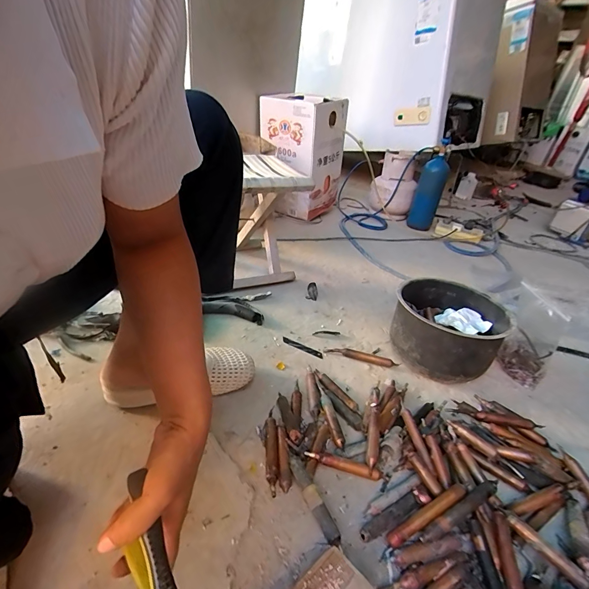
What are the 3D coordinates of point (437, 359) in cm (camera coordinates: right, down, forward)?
(27.7, 12.6, 65.0)

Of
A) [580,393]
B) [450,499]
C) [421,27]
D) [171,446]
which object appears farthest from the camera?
[421,27]

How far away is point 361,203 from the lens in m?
1.652

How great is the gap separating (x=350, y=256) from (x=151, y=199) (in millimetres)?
931

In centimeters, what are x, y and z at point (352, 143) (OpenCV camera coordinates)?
(28.3, -73.3, 163.7)

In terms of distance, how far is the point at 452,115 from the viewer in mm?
1628

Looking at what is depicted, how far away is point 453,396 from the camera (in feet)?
2.204

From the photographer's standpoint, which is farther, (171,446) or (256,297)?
(256,297)

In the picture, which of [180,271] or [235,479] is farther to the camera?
[235,479]

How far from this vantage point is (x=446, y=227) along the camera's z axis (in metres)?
1.438

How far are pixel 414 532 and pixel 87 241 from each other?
1.652ft

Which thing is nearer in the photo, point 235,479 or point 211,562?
point 211,562

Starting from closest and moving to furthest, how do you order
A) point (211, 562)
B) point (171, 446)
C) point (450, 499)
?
point (171, 446), point (211, 562), point (450, 499)

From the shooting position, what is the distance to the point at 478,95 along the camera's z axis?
5.482 feet

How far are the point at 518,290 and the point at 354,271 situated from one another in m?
0.464

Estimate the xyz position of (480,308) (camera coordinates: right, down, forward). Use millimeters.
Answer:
(419, 31, 760)

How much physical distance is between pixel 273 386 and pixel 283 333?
16.1 centimetres

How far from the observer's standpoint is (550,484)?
0.510m

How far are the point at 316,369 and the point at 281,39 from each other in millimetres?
1121

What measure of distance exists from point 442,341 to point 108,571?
594mm

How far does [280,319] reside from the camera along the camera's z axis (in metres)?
0.820

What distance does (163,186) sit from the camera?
287 mm

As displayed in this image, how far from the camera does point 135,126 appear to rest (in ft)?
0.727
